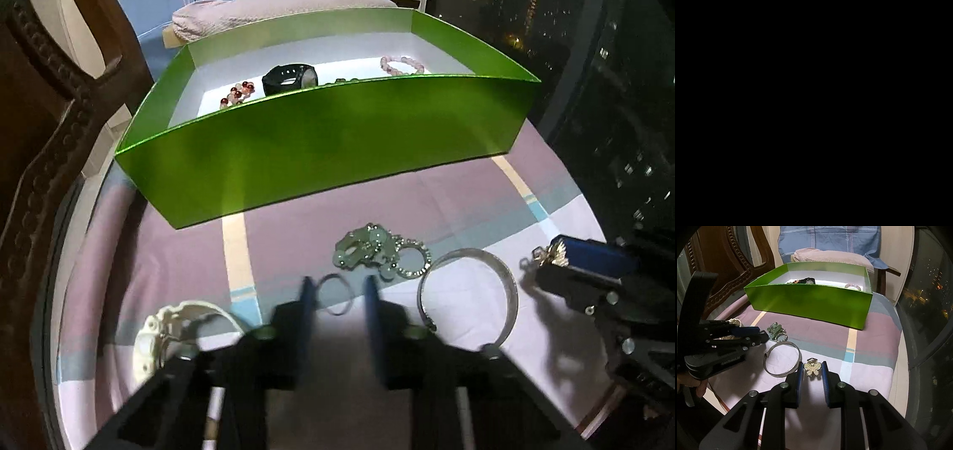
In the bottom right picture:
Input: Farther one, the spot at pixel (782, 389) or the green box near (811, 302)?
Output: The green box near (811, 302).
Input: How much distance separates the camera from the pearl butterfly clip near (812, 369)?
Output: Roughly 119 mm.
Input: What's the range from the camera to the cushioned chair near (832, 256)?
Output: Roughly 315 mm.
Input: Say whether the spot at pixel (890, 272) is located less than 230 mm from the camera that shot this. (Y/N)
Output: N.
Input: From the camera's point of view, is the spot at pixel (867, 292) or the jade brooch near (775, 329) farther away?
Output: The jade brooch near (775, 329).
